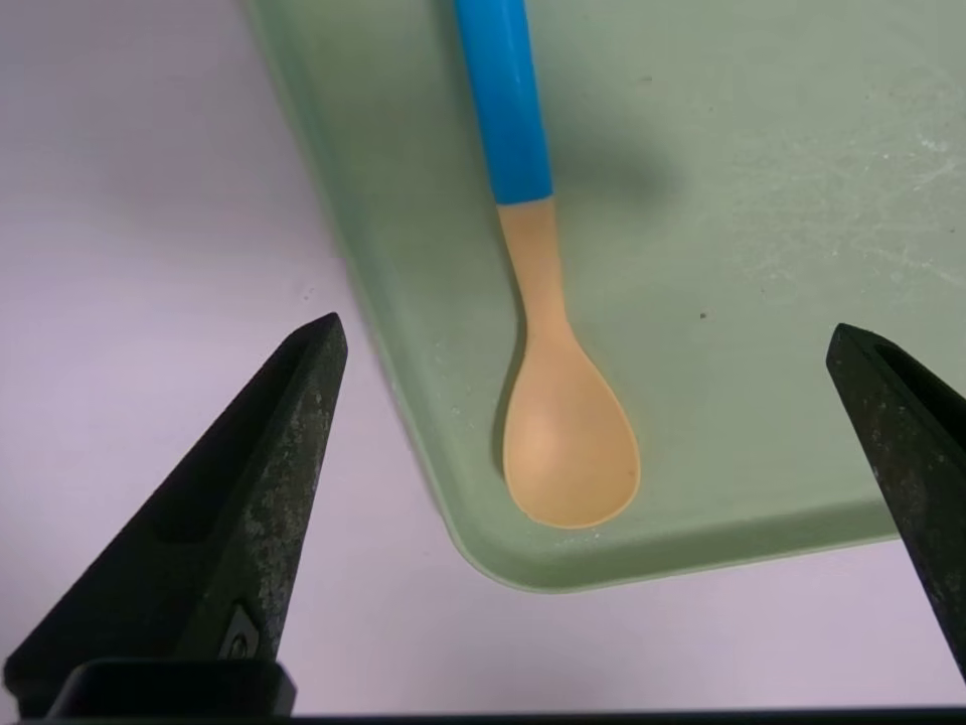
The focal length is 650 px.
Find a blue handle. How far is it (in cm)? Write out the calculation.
Position in the image: (492, 33)
Endpoints: (475, 103), (537, 93)
Span in the image = sqrt((537 - 475)**2 + (103 - 93)**2) = 63 px
Real span ~ 1.4 cm
Distance = focal length * real span / span in the image = 650 * 1.4 / 63 = 14.4 cm
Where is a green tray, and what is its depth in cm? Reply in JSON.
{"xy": [890, 167], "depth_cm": 16.5}
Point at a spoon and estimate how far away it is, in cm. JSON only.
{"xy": [573, 469], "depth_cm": 19.9}
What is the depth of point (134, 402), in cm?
20.2
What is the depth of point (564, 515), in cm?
20.4
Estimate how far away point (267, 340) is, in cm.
19.2
